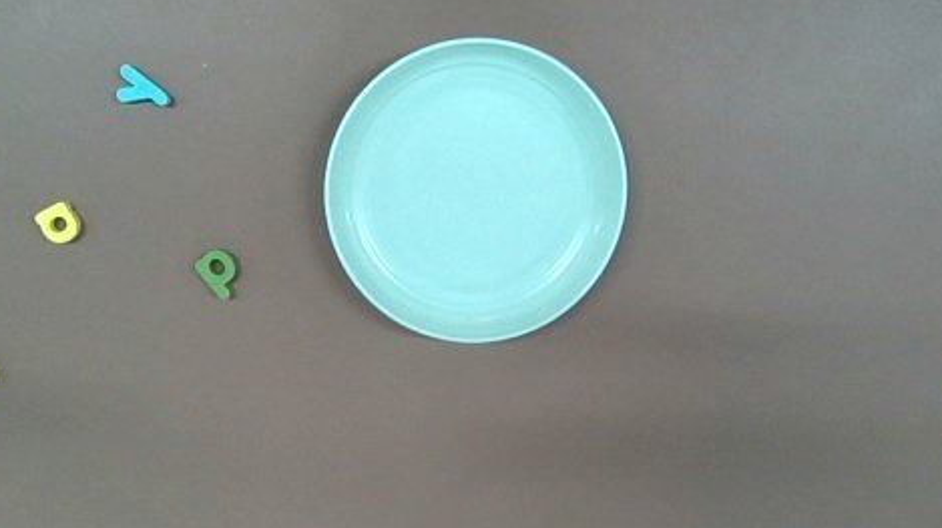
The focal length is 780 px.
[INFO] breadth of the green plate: 19.9 cm.
